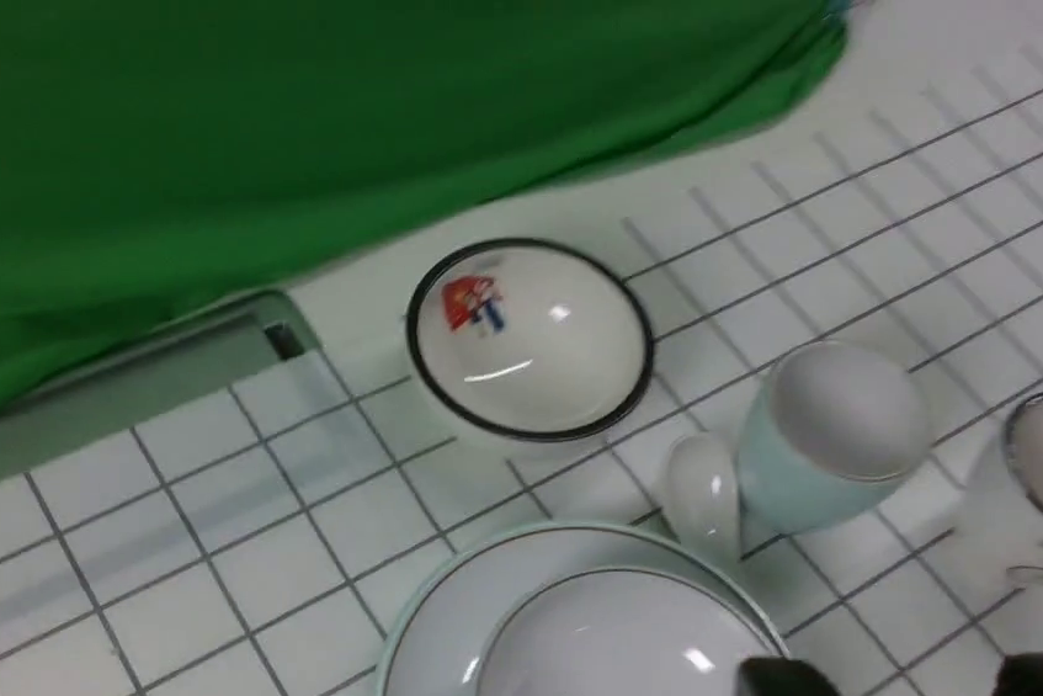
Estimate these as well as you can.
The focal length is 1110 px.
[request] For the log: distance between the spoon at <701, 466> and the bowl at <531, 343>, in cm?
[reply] 10.0
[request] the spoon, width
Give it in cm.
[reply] 3.7
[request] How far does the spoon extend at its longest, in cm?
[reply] 5.5
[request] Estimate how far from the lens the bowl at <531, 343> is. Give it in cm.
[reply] 53.5
